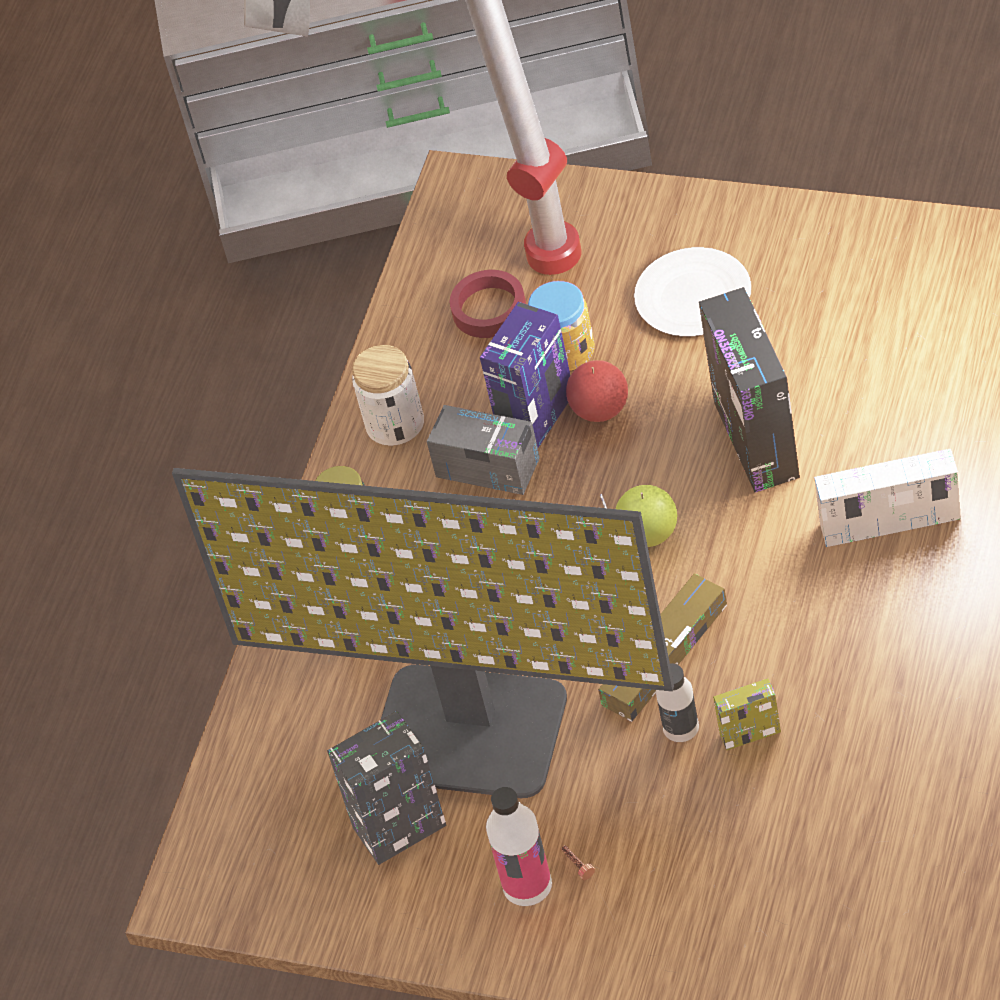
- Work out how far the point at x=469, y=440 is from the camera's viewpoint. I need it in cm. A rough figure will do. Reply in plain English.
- Somewhere near 440 centimetres.
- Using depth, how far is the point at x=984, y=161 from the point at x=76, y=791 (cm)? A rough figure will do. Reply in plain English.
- About 174 centimetres.
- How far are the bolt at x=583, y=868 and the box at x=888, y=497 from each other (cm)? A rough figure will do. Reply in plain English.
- Roughly 61 centimetres.
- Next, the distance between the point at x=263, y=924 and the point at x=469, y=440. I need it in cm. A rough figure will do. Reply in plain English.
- About 69 centimetres apart.
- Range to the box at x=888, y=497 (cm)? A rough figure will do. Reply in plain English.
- Somewhere near 425 centimetres.
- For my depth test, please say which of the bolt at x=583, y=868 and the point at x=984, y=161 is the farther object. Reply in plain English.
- The point at x=984, y=161 lies farther out.
